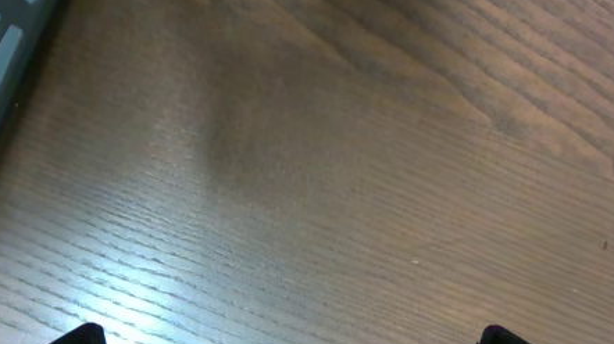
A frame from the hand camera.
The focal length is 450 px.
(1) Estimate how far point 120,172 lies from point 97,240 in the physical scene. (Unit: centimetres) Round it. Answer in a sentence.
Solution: As the crow flies, point 97,240 to point 120,172 is 4 centimetres.
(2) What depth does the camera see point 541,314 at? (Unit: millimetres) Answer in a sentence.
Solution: The estimated depth of point 541,314 from the camera is 262 millimetres.
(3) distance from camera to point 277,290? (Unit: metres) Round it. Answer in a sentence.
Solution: The distance between the lens and point 277,290 is 0.23 metres.
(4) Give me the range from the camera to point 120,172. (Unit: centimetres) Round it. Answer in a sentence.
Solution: From where the picture was taken, point 120,172 is about 22 centimetres away.
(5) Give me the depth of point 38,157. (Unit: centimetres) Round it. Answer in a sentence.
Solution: The z-distance from the camera to point 38,157 is 21 centimetres.
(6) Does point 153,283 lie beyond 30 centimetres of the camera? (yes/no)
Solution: no
